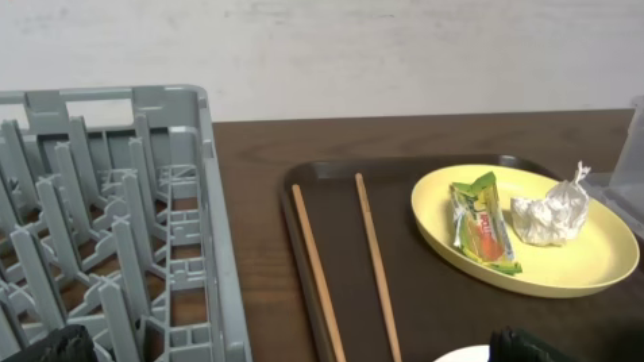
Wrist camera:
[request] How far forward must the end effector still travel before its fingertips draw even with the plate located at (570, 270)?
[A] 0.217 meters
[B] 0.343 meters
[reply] [A]
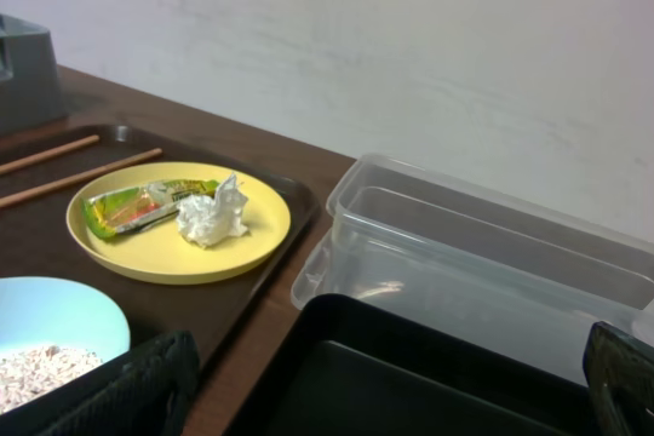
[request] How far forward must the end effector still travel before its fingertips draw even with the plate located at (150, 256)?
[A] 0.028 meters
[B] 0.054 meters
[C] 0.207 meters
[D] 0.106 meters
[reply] [C]
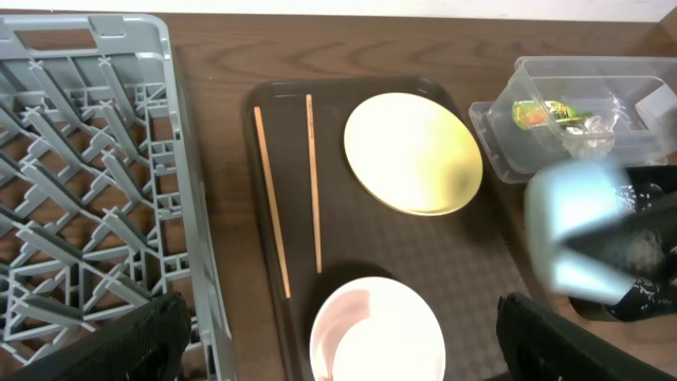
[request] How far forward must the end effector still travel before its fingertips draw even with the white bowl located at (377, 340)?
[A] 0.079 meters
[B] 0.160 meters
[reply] [B]
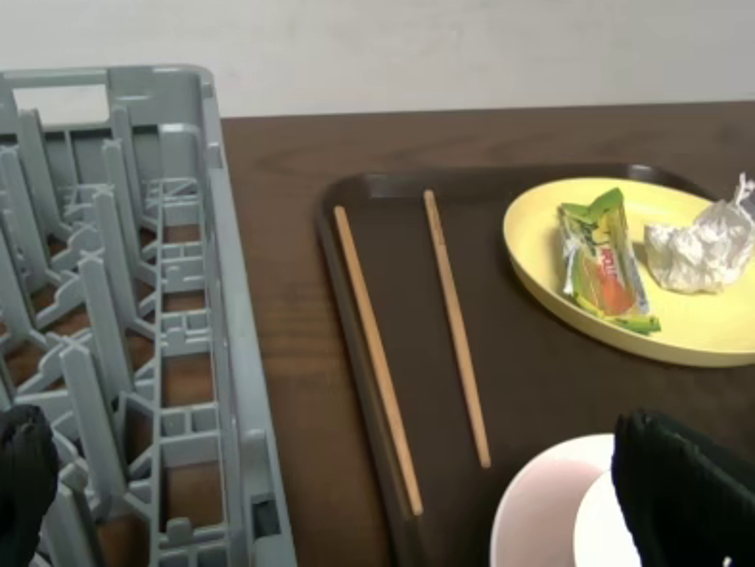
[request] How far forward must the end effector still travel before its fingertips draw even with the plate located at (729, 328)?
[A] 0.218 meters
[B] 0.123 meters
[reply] [A]
